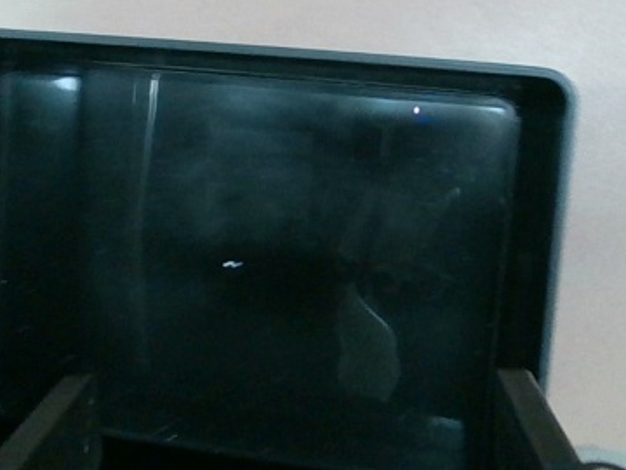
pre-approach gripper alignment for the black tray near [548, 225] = 10.1 cm to the right; 0.7 cm up
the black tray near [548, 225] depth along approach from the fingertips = 12.8 cm
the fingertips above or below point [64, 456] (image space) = above
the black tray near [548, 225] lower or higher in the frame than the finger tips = higher
